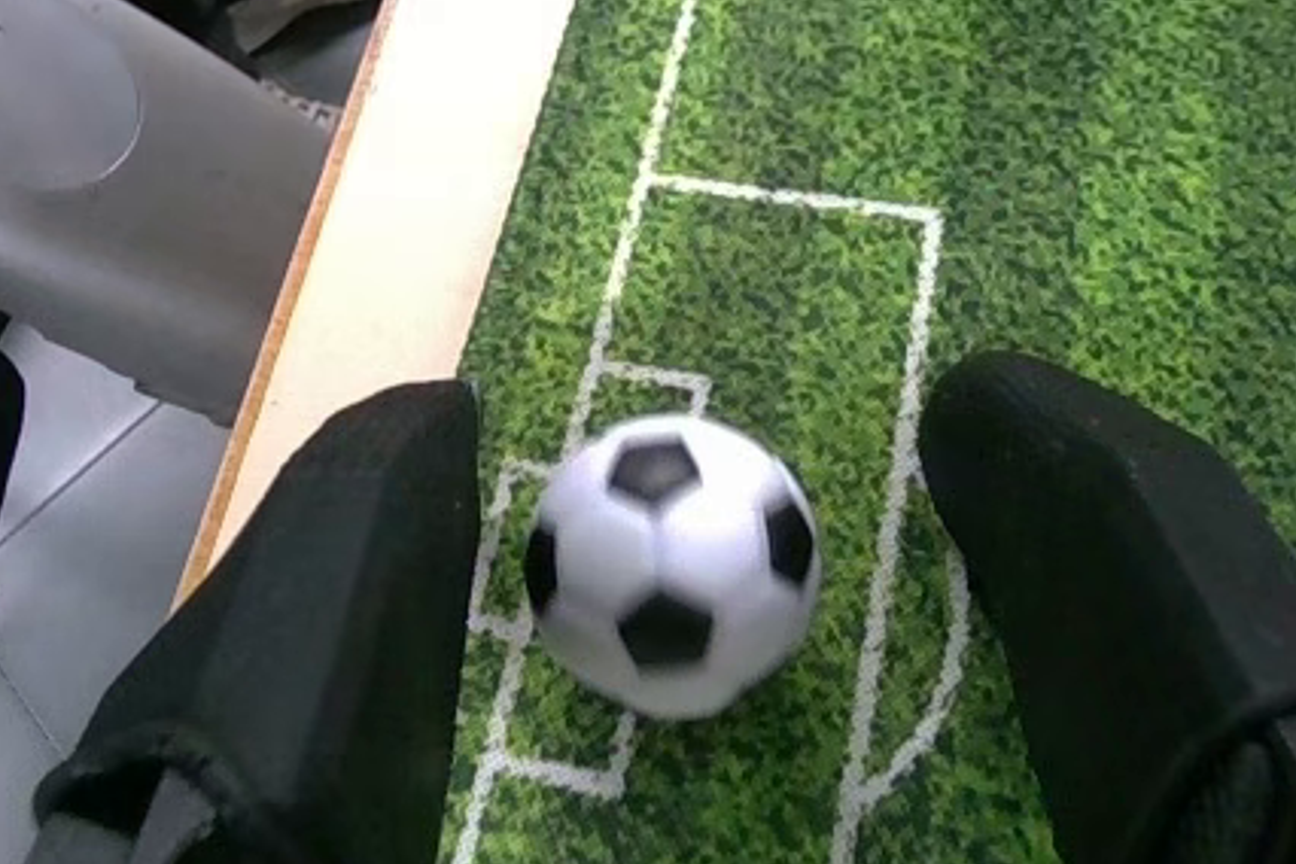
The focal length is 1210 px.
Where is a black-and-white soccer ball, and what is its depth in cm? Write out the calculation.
Location: (667, 564)
Opposite edges: (625, 706), (720, 423)
Size in pixels = sqrt((720 - 625)^2 + (706 - 423)^2) = 299 px
Actual size: about 2.3 cm
Distance = focal length * actual size / size in pixels = 1210 * 2.3 / 299 = 9.3 cm
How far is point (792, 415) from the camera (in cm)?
11.0
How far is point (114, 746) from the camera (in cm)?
6.1
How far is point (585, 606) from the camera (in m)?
0.088
